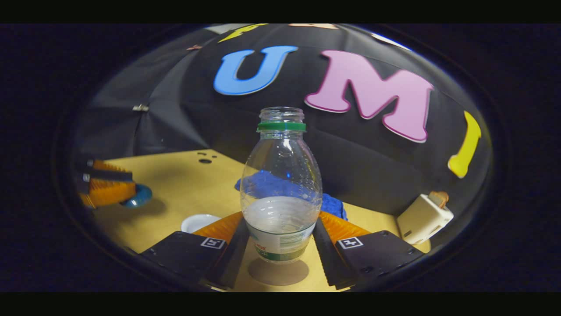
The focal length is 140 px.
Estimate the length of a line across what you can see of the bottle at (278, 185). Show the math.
Physical span: about 6.1 cm
Edges: (240, 188), (321, 182)
Span in pixels = sqrt((321 - 240)^2 + (188 - 182)^2) = 81 px
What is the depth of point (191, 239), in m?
0.07
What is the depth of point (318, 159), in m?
0.44
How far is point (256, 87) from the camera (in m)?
0.41
